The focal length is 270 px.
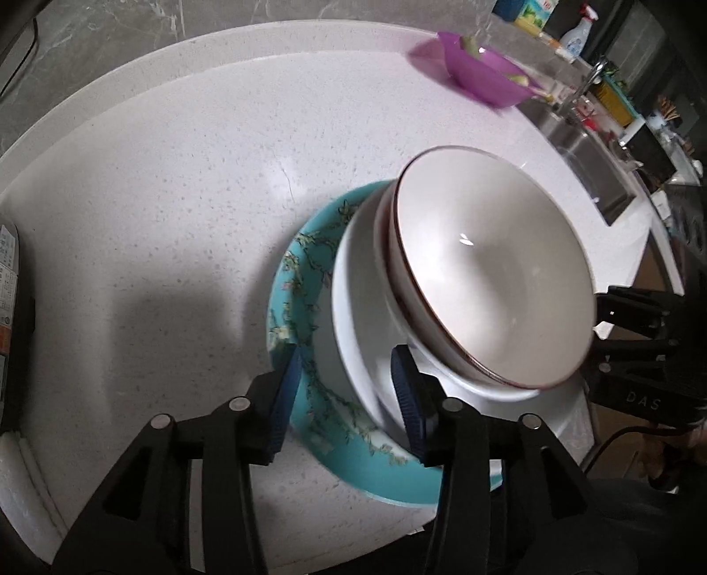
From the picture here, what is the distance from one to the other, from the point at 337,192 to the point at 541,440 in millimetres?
211

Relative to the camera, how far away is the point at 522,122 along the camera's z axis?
0.367 metres

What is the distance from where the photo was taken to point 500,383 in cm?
7.3

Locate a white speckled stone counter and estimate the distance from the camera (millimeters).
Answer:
(176,186), 189 millimeters

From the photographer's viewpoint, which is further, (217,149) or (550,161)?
(550,161)

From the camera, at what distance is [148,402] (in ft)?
0.434

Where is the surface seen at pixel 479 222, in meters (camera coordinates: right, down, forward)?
(0.074, -0.039, 0.138)

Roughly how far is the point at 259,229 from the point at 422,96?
1.027 ft

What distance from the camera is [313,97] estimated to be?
0.852ft

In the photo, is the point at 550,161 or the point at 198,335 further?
the point at 550,161

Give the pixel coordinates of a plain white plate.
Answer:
(353, 335)

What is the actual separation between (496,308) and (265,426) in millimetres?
132

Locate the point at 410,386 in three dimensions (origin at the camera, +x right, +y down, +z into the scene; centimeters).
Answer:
(2.1, 3.2, 8.6)

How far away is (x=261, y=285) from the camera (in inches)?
6.88

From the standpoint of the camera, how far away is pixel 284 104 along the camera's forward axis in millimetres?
248

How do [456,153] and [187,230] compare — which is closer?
[456,153]

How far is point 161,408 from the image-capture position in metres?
0.134

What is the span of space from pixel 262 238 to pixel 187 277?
62 millimetres

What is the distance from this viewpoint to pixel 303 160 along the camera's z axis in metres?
0.219
